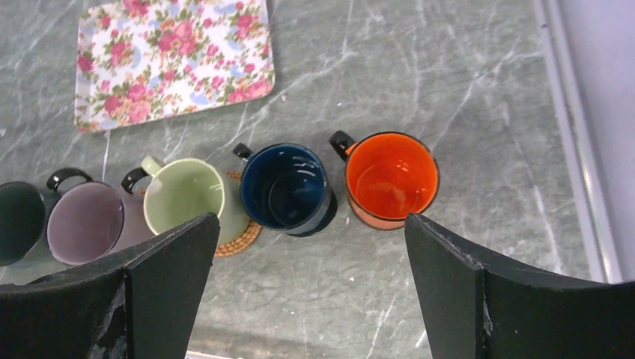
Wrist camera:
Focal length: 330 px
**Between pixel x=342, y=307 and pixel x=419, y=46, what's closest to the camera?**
Pixel x=342, y=307

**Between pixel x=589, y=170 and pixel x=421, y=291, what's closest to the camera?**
Pixel x=421, y=291

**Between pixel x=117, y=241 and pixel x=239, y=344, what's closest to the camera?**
Pixel x=117, y=241

